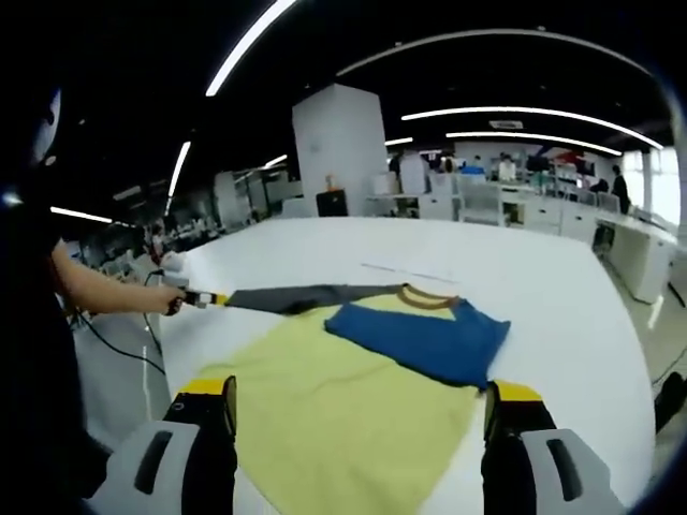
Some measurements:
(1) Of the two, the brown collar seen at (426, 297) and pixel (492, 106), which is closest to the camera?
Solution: The brown collar seen at (426, 297)
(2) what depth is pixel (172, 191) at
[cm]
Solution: About 355.4 cm
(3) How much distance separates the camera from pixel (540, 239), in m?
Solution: About 0.662 m
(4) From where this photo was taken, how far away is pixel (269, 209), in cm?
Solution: About 497.6 cm
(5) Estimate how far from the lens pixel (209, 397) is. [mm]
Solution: About 75 mm
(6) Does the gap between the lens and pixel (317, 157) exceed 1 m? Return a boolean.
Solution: True
